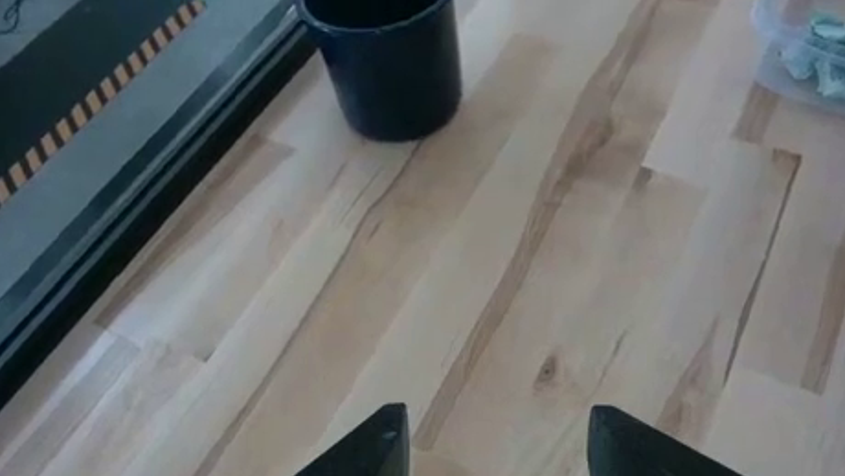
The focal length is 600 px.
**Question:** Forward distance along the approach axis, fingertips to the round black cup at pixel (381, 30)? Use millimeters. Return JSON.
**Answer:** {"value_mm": 278}

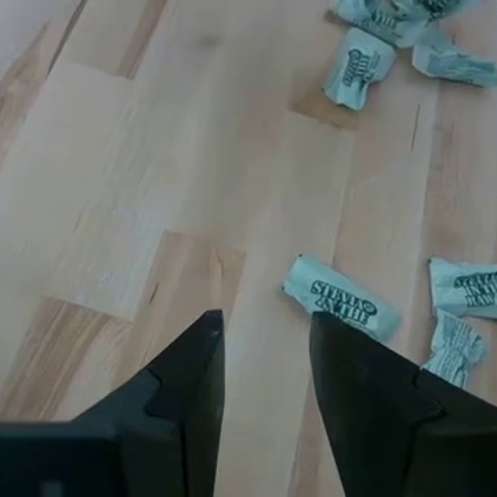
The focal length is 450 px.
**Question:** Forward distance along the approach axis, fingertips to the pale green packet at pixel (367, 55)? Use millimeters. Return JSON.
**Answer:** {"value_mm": 203}

